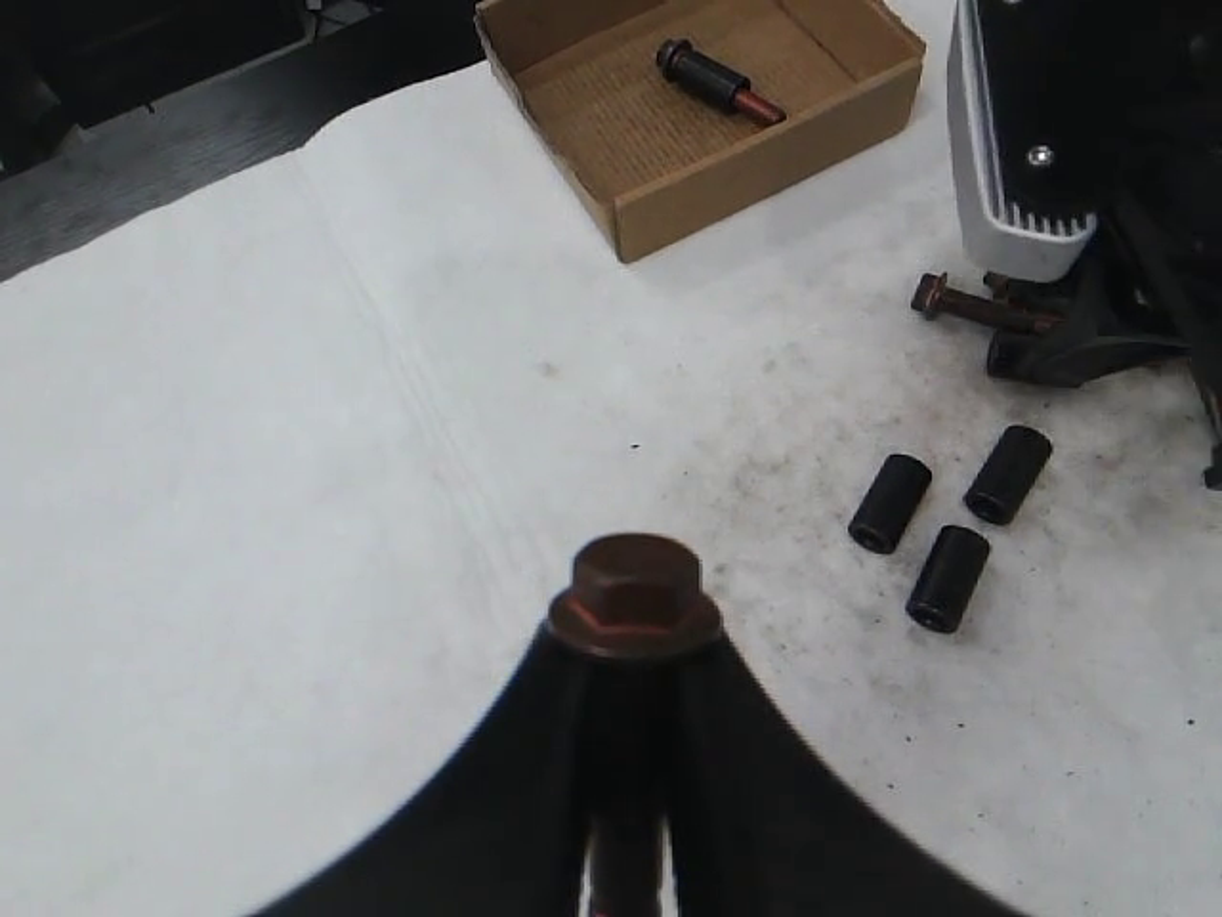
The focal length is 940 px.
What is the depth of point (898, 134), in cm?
43.9
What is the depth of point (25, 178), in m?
0.51
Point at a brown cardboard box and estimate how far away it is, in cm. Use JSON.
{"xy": [625, 109], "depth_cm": 46.7}
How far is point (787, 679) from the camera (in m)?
0.32
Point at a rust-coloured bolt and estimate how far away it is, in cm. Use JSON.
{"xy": [634, 602], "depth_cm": 10.4}
